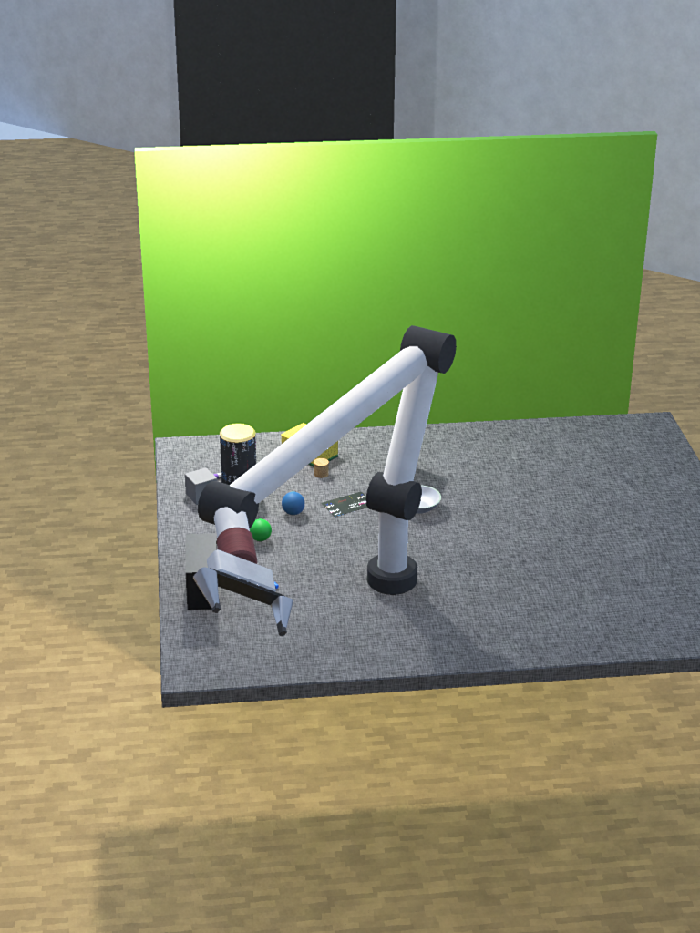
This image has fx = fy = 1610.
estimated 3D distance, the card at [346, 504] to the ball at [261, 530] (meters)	0.21
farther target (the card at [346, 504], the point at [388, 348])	point at [388, 348]
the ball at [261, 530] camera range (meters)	2.83
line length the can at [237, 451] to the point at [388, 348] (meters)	0.66
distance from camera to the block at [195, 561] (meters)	2.67
